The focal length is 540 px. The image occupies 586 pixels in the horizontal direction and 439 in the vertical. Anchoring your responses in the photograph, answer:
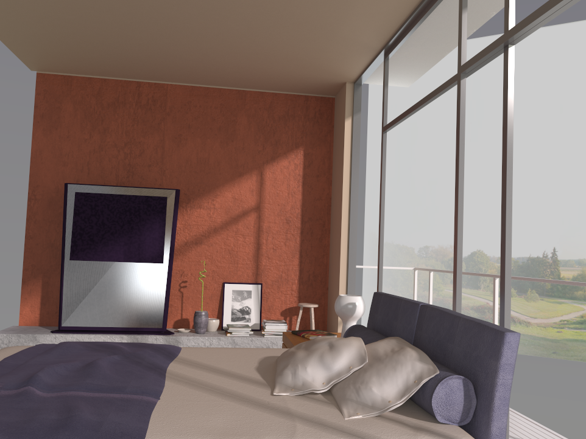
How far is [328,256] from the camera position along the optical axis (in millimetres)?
6572

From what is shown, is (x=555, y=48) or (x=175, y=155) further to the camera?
(x=555, y=48)

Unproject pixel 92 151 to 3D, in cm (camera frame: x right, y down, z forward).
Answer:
(-230, -79, 624)

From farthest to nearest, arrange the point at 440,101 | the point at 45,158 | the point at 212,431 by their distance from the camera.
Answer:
the point at 440,101, the point at 45,158, the point at 212,431

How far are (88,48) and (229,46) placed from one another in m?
1.45

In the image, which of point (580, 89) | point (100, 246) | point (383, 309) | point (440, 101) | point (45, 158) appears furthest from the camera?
point (440, 101)

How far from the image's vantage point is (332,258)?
20.9ft

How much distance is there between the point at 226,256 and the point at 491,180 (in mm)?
17595

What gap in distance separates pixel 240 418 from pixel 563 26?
22.8m

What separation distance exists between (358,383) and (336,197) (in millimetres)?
4177

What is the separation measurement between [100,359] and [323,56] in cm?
374

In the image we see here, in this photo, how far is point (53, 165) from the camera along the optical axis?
617 cm

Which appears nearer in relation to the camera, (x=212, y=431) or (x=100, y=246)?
(x=212, y=431)

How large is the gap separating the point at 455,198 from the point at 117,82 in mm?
4496

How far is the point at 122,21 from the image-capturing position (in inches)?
186

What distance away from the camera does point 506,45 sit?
294 cm

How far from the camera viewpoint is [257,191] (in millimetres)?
6489

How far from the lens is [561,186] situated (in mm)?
20199

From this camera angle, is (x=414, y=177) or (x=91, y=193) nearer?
(x=91, y=193)

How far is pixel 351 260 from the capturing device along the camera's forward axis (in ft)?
19.6

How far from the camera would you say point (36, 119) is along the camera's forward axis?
20.3 ft

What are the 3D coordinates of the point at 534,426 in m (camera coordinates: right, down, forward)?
(1.65, 1.42, 3.68)

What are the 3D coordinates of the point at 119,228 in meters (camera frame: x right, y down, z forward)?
(-1.86, 0.10, 5.83)
